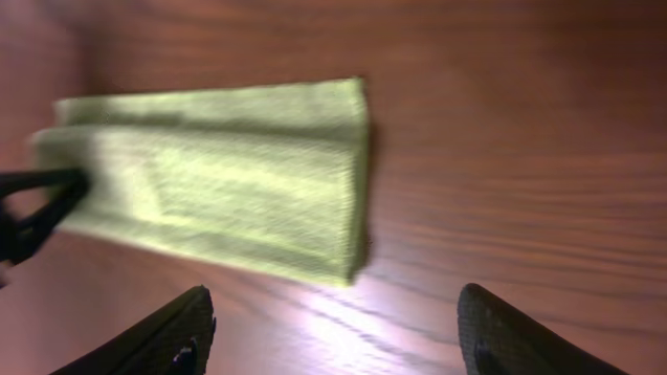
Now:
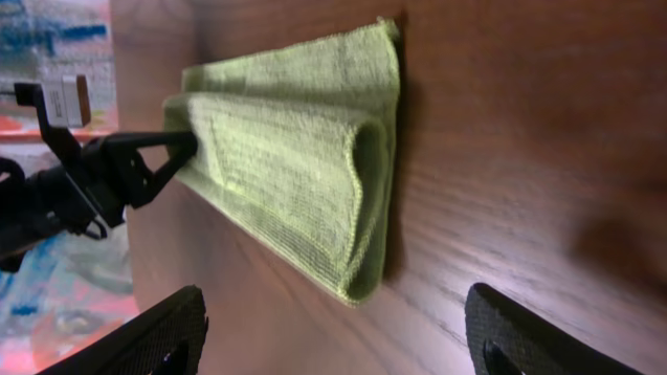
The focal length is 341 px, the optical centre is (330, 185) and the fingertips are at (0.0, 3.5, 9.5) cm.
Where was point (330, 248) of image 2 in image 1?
[323, 251]
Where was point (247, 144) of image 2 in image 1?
[205, 175]
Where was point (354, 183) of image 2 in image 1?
[350, 196]
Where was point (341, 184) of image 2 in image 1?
[333, 198]
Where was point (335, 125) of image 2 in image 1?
[336, 152]
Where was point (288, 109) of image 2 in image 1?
[274, 141]
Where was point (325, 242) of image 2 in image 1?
[315, 247]
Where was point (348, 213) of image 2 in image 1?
[340, 220]
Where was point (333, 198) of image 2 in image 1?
[321, 211]
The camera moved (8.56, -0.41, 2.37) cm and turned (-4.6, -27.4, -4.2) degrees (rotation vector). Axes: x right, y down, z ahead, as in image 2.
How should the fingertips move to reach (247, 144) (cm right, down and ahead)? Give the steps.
Match in image 1: (205, 175)
Lens distortion: small
Corrected for the turn = (205, 175) rotated by (4.6, 27.4, 4.2) degrees = (375, 145)
Shift in x = 375 − 247 = 128 px
Pixels from centre = 375 − 330 = 45 px
Depth = (focal length × move right − pixels from centre × move ahead) / shift = (341 × 8.56 − 45 × 2.37) / 128 = (2918.96 − 106.65) / 128 = 2812.31 / 128 = 22.0 cm
Right of the camera = (x − centre x) × depth / focal length = (247 − 330) × 22.0 / 341 = -5.4 cm
Down from the camera = (y − centre y) × depth / focal length = (144 − 185) × 22.0 / 341 = -2.6 cm
Offset = (right, down, depth) − fingertips = (-5.4, -2.6, 22.0) − (0.0, 3.5, 9.5) = (-5.4, -6.1, 12.5) cm
Between the fingers? no
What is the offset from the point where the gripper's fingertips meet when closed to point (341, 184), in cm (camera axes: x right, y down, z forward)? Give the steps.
Match in image 1: (333, 198)
Lens distortion: small
Corrected for the turn = (333, 198) rotated by (4.6, 27.4, 4.2) degrees = (510, 177)
Shift in x = 510 − 341 = 169 px
Pixels from centre = 510 − 330 = 180 px
Depth = (focal length × move right − pixels from centre × move ahead) / shift = (341 × 8.56 − 180 × 2.37) / 169 = (2918.96 − 426.6) / 169 = 2492.36 / 169 = 14.7 cm
Right of the camera = (x − centre x) × depth / focal length = (341 − 330) × 14.7 / 341 = 0.5 cm
Down from the camera = (y − centre y) × depth / focal length = (184 − 185) × 14.7 / 341 = 0.0 cm
Offset = (right, down, depth) − fingertips = (0.5, 0.0, 14.7) − (0.0, 3.5, 9.5) = (0.5, -3.5, 5.2) cm
Between the fingers? no
